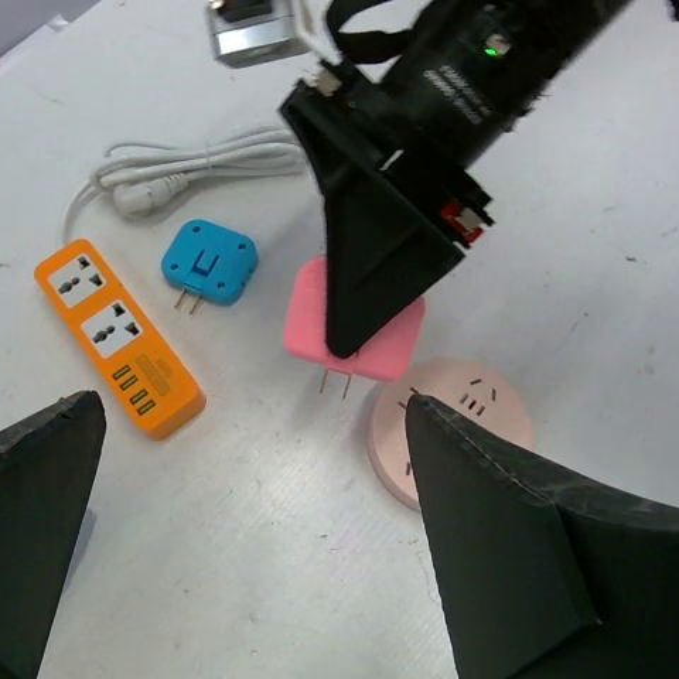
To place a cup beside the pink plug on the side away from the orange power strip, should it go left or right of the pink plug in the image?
right
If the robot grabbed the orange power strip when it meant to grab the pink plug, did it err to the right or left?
left
